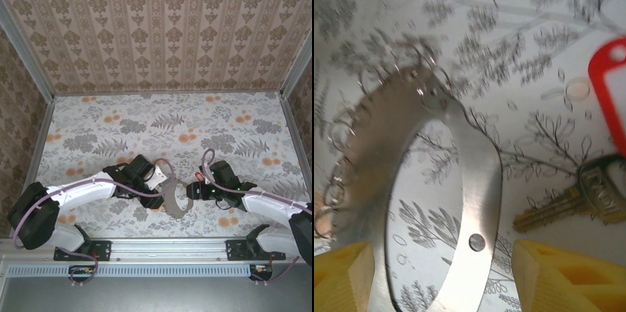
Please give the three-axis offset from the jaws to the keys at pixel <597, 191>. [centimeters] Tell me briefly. The fingertips need to go 6.1 cm to the right, 1.7 cm up and 1.3 cm forward.
